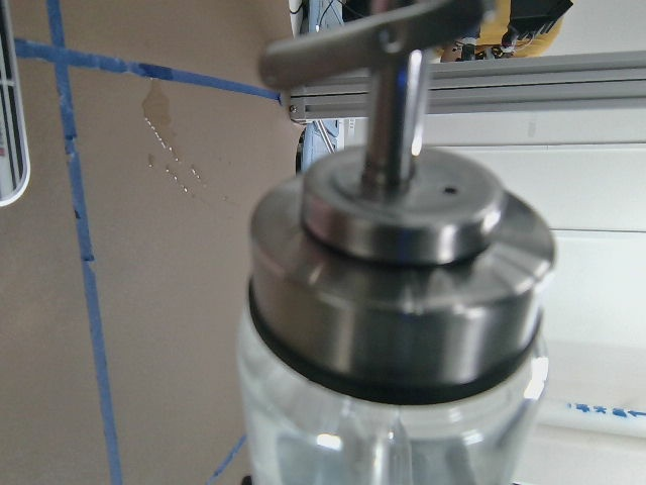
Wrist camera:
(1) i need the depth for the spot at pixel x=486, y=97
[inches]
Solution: About 22.1 inches
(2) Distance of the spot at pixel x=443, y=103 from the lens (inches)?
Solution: About 22.7 inches
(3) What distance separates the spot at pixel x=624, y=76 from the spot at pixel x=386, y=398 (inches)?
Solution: About 19.5 inches
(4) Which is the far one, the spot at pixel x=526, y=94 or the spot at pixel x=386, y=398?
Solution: The spot at pixel x=526, y=94
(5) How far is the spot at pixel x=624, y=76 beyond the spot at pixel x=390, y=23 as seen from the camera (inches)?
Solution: About 10.3 inches
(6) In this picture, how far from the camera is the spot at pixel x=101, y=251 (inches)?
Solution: About 12.6 inches
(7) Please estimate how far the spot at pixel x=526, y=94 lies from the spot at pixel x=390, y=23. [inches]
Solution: About 14.2 inches
